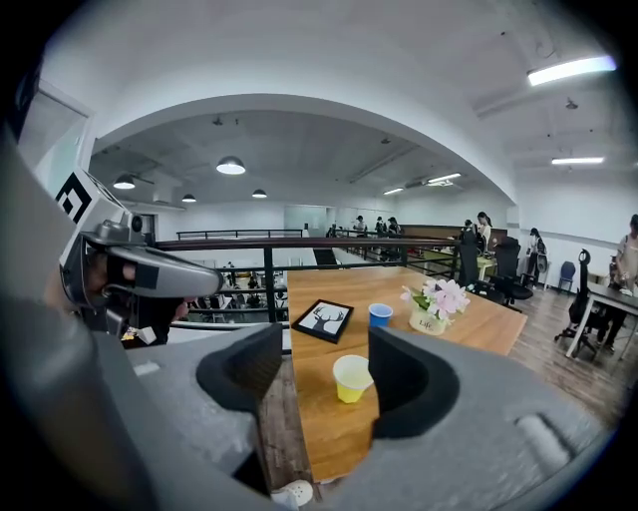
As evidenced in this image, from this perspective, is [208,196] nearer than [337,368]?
No

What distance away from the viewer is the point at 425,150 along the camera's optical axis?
10.232 feet

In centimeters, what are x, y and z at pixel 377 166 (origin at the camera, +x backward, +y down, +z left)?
(-446.0, -289.8, -183.5)

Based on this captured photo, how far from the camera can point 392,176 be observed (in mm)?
5183

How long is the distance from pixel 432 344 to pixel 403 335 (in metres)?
0.018

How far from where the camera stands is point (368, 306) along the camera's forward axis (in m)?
0.592

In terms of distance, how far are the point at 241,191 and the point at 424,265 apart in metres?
5.976

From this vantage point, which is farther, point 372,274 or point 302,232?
point 302,232

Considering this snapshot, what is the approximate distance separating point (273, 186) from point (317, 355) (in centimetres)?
590.2

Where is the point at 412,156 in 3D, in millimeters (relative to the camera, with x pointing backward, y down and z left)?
(-3587, -2837, -2627)

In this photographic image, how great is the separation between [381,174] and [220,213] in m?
6.225

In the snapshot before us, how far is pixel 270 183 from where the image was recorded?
5172mm

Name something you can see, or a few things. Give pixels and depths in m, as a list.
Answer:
- yellow cup (351, 378): 0.219 m
- blue cup (379, 316): 0.405 m

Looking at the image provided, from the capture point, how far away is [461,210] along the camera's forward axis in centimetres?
402.6

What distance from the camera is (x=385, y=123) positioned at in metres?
1.158

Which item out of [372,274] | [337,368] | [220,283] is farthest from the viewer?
[372,274]

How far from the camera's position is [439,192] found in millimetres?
4677

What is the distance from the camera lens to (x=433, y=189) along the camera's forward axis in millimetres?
4860
